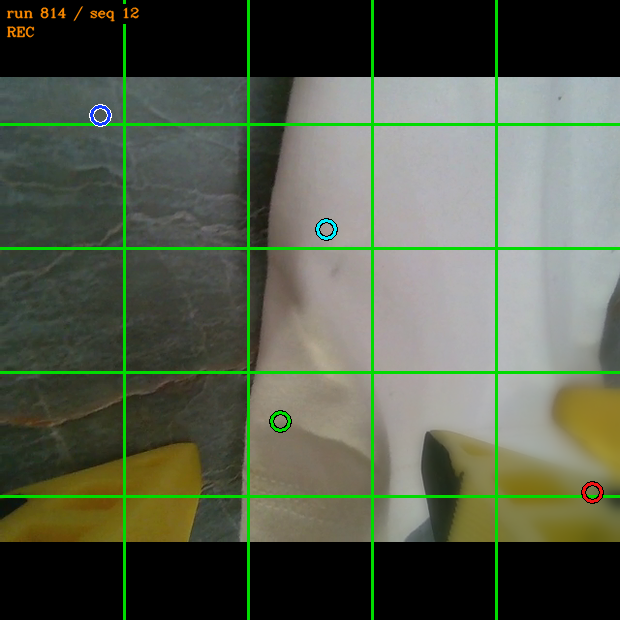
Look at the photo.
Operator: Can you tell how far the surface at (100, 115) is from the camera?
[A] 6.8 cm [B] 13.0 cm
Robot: A
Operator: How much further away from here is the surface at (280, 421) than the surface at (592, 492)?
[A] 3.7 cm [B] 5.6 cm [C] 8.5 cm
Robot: A
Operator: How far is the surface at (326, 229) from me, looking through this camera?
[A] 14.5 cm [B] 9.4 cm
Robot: B
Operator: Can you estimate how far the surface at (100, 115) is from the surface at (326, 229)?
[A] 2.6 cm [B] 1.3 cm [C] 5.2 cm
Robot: C
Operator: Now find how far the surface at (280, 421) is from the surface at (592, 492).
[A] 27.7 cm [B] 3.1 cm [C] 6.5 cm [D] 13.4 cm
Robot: C
